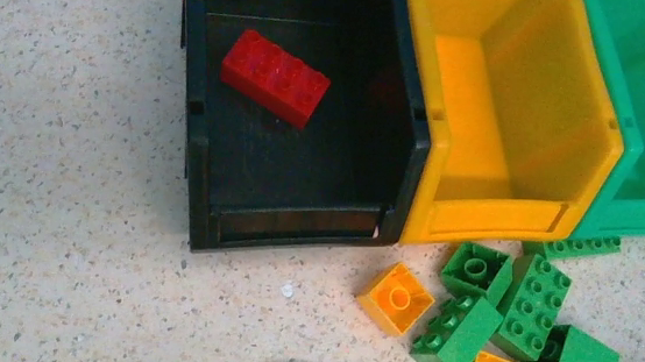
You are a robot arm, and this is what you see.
**Question:** To get the green brick at column 477, row 270 sliding toward the red lego at column 276, row 78, which side of it do I hit, left or right, camera view?
**Answer:** Right.

**Question:** Moving the center of a region of interest from the green brick at column 477, row 270 over to the red lego at column 276, row 78, is the horizontal move to the left or right?
**Answer:** Left.

**Question:** If you scatter-plot the objects' pixel coordinates on matplotlib's default y-up axes without inverting them, which of the green brick at column 477, row 270 or the red lego at column 276, row 78 is plotted lower?
**Answer:** The red lego.

